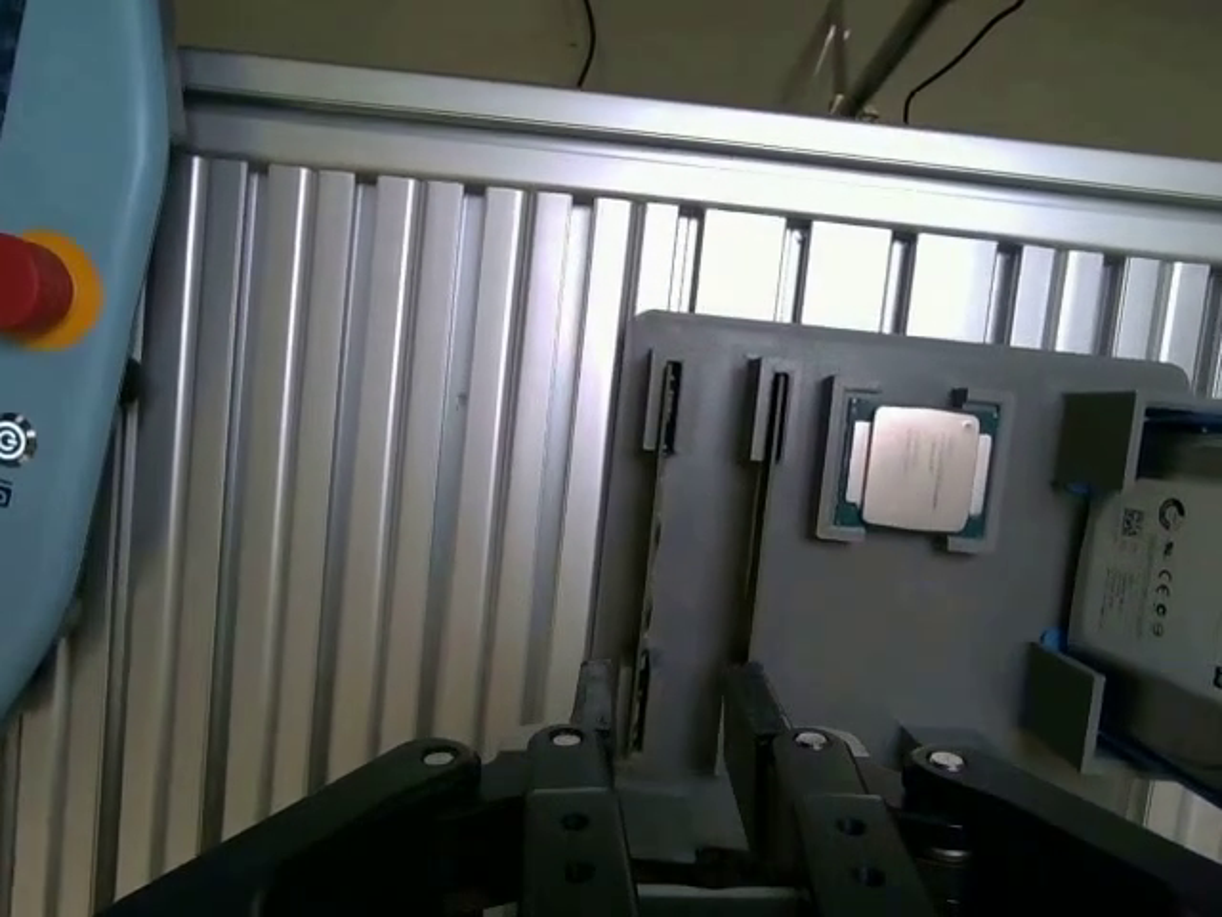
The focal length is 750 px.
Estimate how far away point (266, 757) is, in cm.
28.6
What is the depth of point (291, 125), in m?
0.27
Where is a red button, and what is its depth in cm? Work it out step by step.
Pixel: (35, 281)
Edges: (36, 245), (36, 331)
Size in pixels = 331 - 245 = 86 px
Real size ≈ 2.5 cm
Distance = focal length * real size / size in pixels = 750 * 2.5 / 86 = 21.8 cm
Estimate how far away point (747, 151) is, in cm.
27.5
